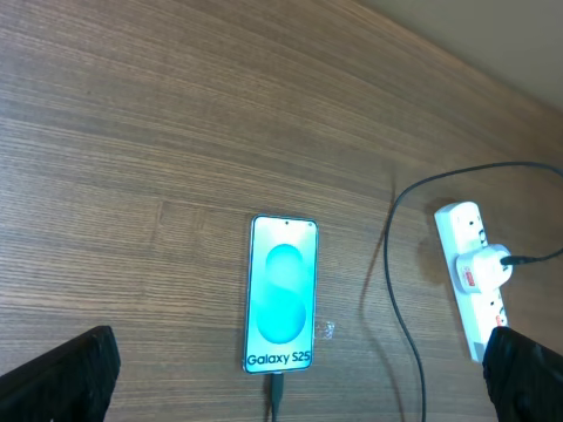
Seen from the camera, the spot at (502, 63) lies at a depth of 0.530 m.
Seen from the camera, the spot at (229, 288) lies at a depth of 0.354 m.
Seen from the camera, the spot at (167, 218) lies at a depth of 0.338 m.
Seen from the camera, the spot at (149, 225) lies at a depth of 0.331 m.
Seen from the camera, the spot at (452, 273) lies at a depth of 0.467 m.
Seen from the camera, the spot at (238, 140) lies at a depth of 0.373 m.
